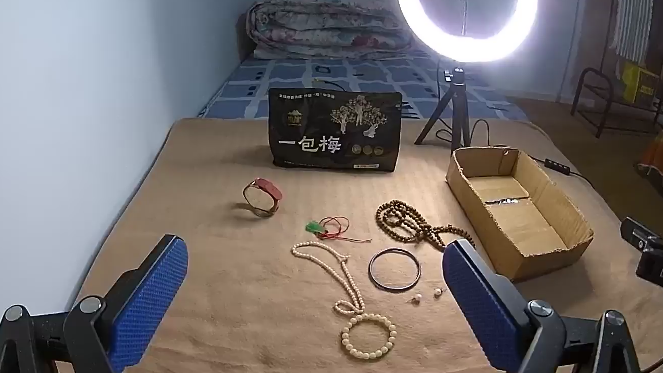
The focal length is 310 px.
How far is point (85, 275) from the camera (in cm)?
35.3
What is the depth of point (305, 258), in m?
0.403
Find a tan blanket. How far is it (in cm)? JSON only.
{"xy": [247, 336], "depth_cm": 30.3}
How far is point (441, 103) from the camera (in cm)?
58.0
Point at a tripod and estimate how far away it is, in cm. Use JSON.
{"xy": [456, 93], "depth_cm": 53.6}
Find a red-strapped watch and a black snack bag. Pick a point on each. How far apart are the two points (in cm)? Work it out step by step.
Red-strapped watch: at (261, 185), depth ≈ 45.7 cm
Black snack bag: at (317, 127), depth ≈ 55.3 cm
Gap in the image plane ≈ 12.5 cm
Depth gap = 55.3 - 45.7 = 9.6 cm
Total distance = √(gap in the image plane² + depth gap²) = √(12.5² + 9.6²) = 15.8 cm
